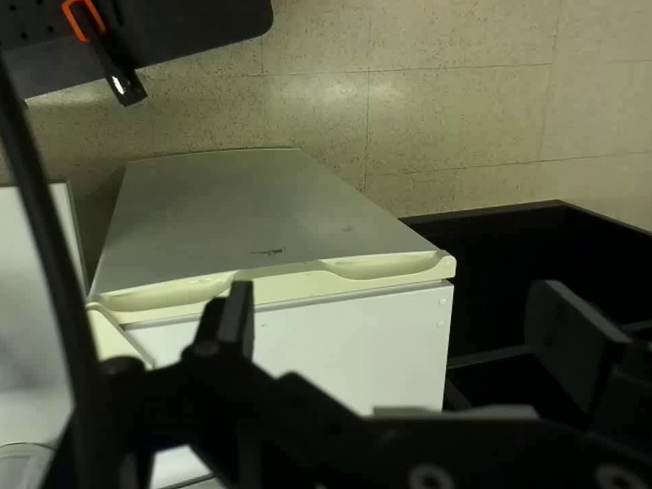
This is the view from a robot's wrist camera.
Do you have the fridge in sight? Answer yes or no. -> Yes.
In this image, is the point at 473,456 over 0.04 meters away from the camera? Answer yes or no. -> Yes.
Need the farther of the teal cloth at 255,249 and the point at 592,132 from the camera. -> No teal cloth in this image.
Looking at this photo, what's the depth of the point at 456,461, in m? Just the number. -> 0.085
